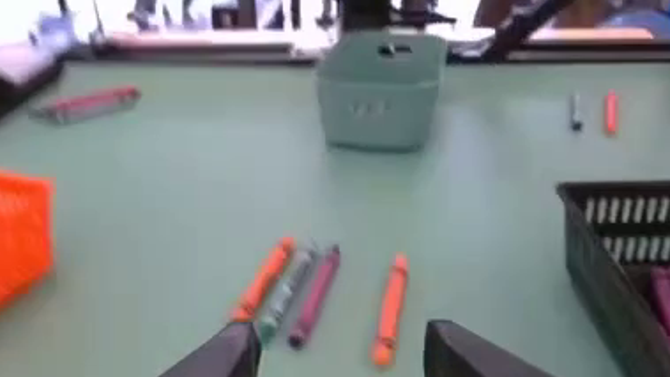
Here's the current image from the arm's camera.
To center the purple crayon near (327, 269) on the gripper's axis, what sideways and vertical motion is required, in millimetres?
Right by 13 millimetres; down by 73 millimetres.

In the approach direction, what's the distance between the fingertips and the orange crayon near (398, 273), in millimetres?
About 217 millimetres.

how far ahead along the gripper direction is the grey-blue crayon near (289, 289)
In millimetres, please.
About 208 millimetres.

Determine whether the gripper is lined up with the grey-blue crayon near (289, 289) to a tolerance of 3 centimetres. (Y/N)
N.

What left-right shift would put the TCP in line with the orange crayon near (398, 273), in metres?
Right by 0.054 metres.

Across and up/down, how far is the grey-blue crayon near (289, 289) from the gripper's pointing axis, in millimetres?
Left by 10 millimetres; down by 79 millimetres.

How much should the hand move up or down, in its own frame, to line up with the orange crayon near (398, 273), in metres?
Down by 0.073 metres.

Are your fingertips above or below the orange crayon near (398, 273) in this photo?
Below.

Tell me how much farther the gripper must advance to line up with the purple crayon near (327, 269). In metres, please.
About 0.223 metres.

